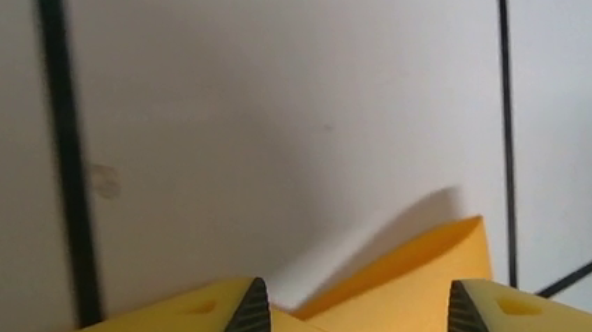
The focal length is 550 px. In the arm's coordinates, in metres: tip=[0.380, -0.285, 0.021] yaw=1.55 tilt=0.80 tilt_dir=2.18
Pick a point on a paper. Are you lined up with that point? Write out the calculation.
Paper: pixel (394, 329)
Where the gripper would land, going straight down: (312, 282)
Gap right in the picture ≈ 0.019 m
Gap up in the picture ≈ -0.014 m
Picture right, in the arm's axes = (cos(yaw), sin(yaw)) = (cos(1.55), sin(1.55)) = (0.021, 1.000)
Picture up, in the arm's axes = (-sin(yaw), cos(yaw)) = (-1.000, 0.021)
Move = gap right · picture right + gap up · picture up = 0.019 · (0.021, 1.000) + (-0.014) · (-1.000, 0.021) = (0.014, 0.019) m
New position = tip + move = (0.380, -0.285) + (0.014, 0.019) = (0.394, -0.266) m
Distance to move = √(0.014² + 0.019²) = 0.024 m
Lined up (within 0.02 m)? 0.024 ≥ 0.02, so no
